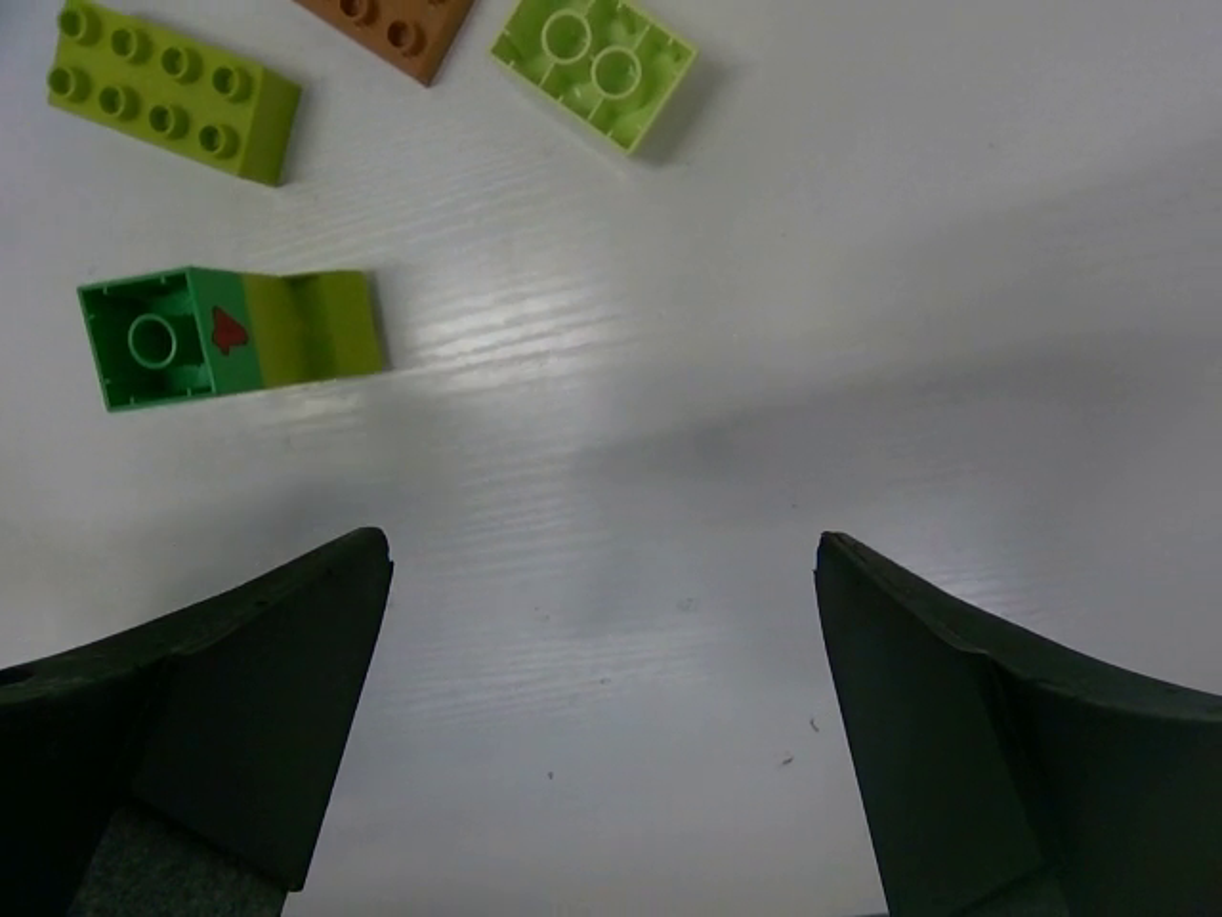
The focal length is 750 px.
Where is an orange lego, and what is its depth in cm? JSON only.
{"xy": [409, 33], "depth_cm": 21.0}
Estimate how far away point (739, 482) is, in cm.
22.9
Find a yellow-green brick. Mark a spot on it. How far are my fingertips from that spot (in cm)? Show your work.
Where the fingertips would meet: pixel (598, 549), depth ~ 14.9 cm
Yellow-green brick: pixel (205, 104), depth ~ 21.2 cm
Ahead = object depth - fingertip depth = 21.2 - 14.9 = 6.3 cm
Right of the fingertips ~ -11.5 cm
Down from the fingertips ~ -11.9 cm
Distance = sqrt(ahead**2 + right**2 + down**2) = sqrt(6.3**2 + (-11.5)**2 + (-11.9)**2) = 17.7 cm
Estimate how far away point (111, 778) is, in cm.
7.1
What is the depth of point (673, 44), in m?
0.192
